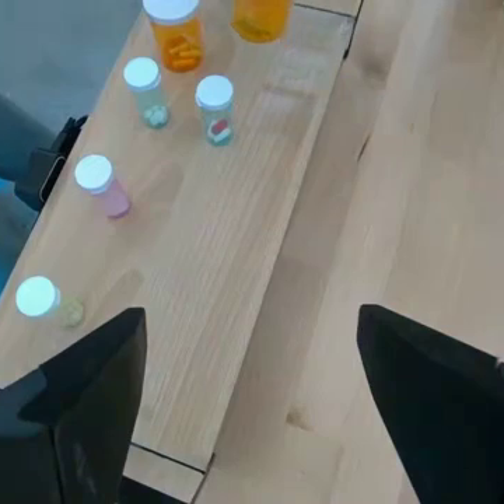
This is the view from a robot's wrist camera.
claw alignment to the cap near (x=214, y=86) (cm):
left by 1.4, up by 5.1
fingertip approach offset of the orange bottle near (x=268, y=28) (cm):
25.3
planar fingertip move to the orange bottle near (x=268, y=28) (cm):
right by 2.4, up by 8.9
